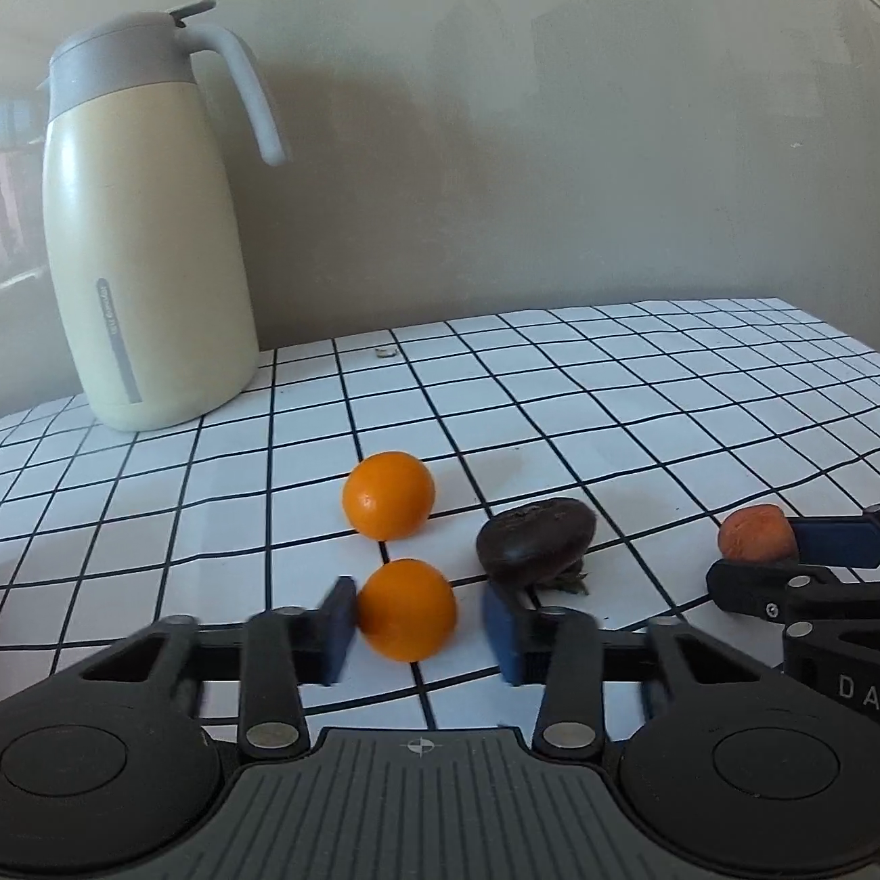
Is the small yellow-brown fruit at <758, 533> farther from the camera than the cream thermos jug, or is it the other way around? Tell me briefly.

The cream thermos jug.

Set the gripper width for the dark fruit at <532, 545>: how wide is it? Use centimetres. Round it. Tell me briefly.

4cm

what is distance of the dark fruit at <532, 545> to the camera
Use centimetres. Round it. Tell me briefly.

Around 16cm.

